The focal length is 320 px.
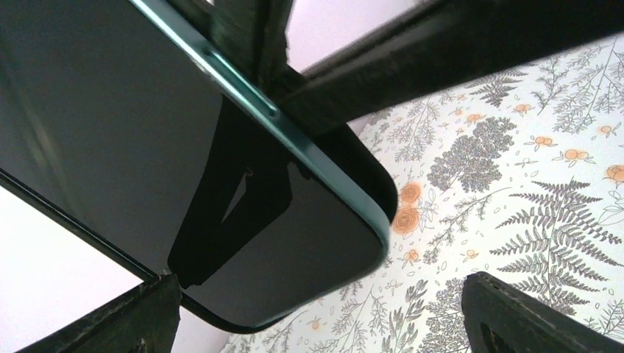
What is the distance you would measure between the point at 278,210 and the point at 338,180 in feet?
0.057

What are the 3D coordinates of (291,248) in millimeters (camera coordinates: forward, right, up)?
(82, -6, -19)

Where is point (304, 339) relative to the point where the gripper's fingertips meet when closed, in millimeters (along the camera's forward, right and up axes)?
(310, -13, -175)

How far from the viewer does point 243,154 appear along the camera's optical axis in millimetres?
70

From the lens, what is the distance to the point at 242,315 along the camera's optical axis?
0.339 ft

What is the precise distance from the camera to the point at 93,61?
66 millimetres

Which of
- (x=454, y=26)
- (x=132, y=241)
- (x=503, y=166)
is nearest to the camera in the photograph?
(x=454, y=26)

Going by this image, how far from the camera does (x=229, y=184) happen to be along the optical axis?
0.076 m

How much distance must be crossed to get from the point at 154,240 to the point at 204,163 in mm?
37

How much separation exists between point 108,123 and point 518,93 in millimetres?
494

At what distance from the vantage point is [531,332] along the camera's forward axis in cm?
6.4

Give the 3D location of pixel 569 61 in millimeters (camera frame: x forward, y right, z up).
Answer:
(413, 336, 150)

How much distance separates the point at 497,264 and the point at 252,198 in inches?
13.27

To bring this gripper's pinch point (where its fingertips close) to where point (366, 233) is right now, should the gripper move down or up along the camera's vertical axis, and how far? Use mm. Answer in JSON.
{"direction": "up", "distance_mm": 21}

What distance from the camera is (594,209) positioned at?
0.307 m

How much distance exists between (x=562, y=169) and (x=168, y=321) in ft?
1.333

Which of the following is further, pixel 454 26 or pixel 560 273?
pixel 560 273

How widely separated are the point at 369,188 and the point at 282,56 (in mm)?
35

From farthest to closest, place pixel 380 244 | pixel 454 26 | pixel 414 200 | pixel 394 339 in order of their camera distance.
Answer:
pixel 414 200
pixel 394 339
pixel 380 244
pixel 454 26

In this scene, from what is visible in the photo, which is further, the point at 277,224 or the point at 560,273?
the point at 560,273

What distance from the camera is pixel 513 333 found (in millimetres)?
70

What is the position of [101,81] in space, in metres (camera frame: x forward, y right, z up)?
(0.069, -0.046, 0.020)

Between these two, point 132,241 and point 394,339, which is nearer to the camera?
point 132,241

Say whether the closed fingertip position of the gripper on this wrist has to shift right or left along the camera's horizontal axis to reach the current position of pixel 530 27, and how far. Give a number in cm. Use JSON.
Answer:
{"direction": "right", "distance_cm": 2.5}

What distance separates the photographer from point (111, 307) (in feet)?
0.231

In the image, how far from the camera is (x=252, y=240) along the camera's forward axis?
0.085 meters

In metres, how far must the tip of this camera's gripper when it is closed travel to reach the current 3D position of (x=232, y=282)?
0.026
